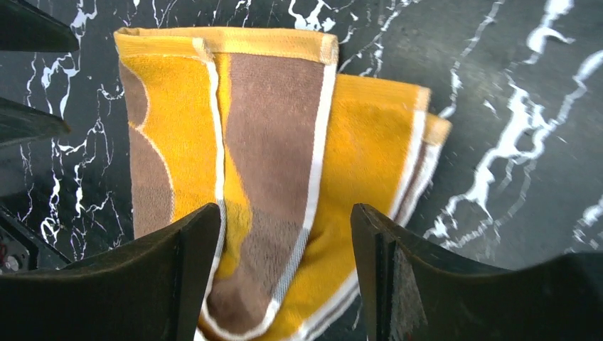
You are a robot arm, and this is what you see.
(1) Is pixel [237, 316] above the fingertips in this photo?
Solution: No.
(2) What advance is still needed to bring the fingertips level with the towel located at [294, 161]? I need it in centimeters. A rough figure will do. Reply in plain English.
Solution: Along where the gripper points, the separation between its tips and the towel located at [294, 161] is 4 centimeters.
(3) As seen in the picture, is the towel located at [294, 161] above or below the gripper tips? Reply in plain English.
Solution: The towel located at [294, 161] appears above the gripper tips in the picture.
